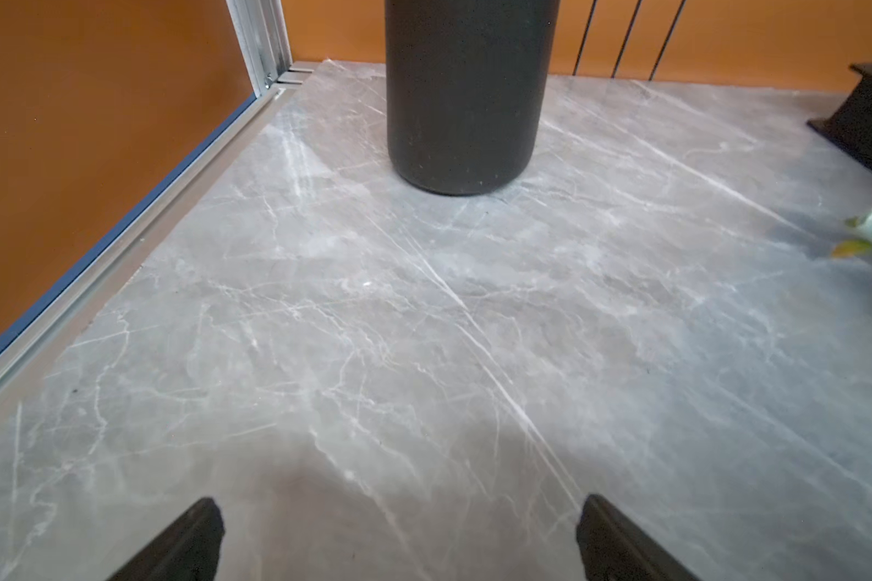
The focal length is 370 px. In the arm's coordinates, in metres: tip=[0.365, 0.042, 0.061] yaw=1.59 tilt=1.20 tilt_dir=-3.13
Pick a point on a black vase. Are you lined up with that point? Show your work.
Black vase: pixel (461, 86)
Where the gripper would land, going straight down: (402, 550)
Offset right in the picture ≈ 0.031 m
Offset up in the picture ≈ 0.182 m
Picture right, in the arm's axes = (cos(yaw), sin(yaw)) = (cos(1.59), sin(1.59)) = (-0.019, 1.000)
Picture up, in the arm's axes = (-sin(yaw), cos(yaw)) = (-1.000, -0.019)
Move = offset right × picture right + offset up × picture up = 0.031 × (-0.019, 1.000) + 0.182 × (-1.000, -0.019) = (-0.183, 0.028) m
New position = tip + move = (0.365, 0.042) + (-0.183, 0.028) = (0.182, 0.070) m
Distance to move = √((-0.183)² + 0.028²) = 0.185 m
Lined up (within 0.02 m)? 0.185 ≥ 0.02, so no
